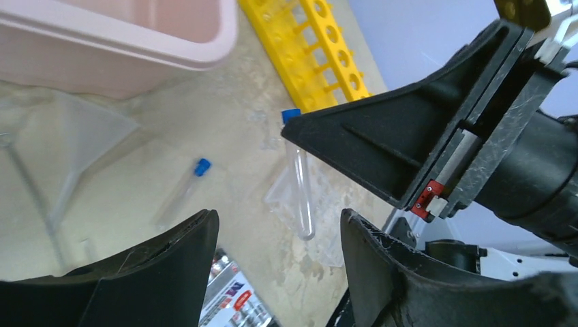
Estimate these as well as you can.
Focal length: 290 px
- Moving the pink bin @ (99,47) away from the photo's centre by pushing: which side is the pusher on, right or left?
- Right
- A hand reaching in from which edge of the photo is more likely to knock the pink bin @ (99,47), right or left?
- Left
